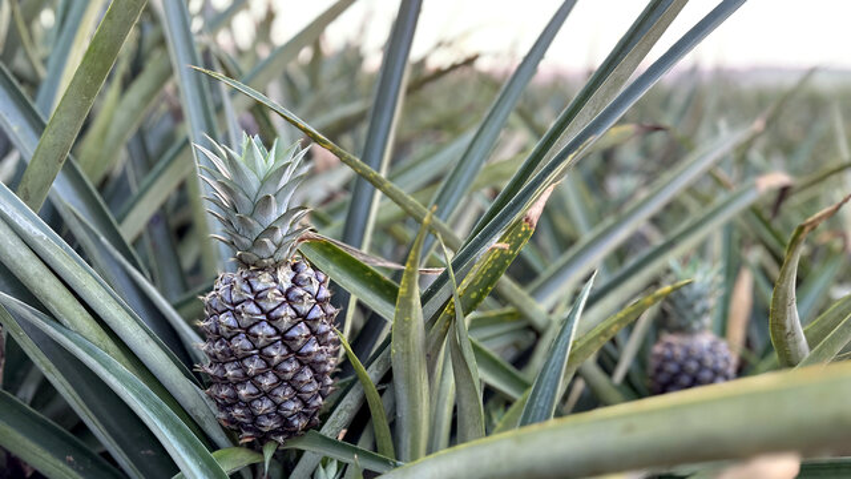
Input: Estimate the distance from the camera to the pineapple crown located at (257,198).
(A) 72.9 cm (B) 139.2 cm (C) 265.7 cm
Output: (A)
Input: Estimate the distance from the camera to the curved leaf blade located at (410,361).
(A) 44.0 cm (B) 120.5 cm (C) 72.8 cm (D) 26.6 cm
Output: (C)
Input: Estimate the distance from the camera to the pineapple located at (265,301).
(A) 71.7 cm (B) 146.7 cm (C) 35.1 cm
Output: (A)
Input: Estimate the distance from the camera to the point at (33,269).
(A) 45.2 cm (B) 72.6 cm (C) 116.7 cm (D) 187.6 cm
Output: (B)
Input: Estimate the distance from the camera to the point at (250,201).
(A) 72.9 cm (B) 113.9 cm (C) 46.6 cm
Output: (A)
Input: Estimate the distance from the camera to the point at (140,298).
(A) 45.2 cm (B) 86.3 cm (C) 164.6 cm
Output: (B)
